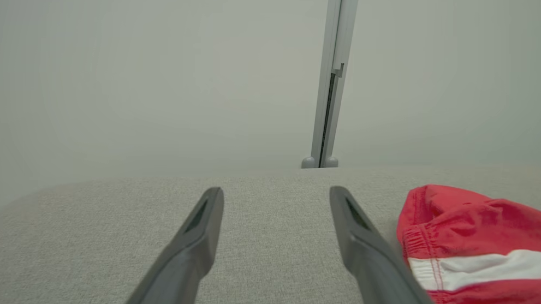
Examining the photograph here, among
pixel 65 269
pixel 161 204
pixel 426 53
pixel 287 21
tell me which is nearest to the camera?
pixel 65 269

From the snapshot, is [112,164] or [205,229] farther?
[112,164]

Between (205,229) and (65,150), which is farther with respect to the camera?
(65,150)

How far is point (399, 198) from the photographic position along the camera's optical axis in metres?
0.360

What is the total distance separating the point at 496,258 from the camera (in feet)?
0.566

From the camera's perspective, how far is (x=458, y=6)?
2.211 feet

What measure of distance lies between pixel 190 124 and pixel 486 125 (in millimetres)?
915

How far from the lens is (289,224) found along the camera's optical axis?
0.307 m

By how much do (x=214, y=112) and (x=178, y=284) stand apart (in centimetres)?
68.7

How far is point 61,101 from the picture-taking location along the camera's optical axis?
0.672 m

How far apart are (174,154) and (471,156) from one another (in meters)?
0.956

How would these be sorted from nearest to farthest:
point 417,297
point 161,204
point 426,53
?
point 417,297
point 161,204
point 426,53

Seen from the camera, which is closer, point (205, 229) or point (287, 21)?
point (205, 229)

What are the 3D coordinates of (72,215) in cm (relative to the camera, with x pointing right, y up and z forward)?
(-24.6, -7.9, 33.2)

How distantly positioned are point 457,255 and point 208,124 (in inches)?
25.62

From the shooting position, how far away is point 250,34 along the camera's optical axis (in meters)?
0.660

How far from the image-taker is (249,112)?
2.414 feet

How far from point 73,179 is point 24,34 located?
14.47 inches

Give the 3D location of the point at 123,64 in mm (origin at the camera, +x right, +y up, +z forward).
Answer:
(-344, 205, 656)

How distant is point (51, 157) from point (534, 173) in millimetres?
1118

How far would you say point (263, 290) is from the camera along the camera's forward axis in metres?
0.223

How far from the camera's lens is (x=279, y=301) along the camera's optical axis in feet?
0.700

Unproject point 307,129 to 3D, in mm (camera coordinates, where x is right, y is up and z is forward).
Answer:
(106, 64, 776)
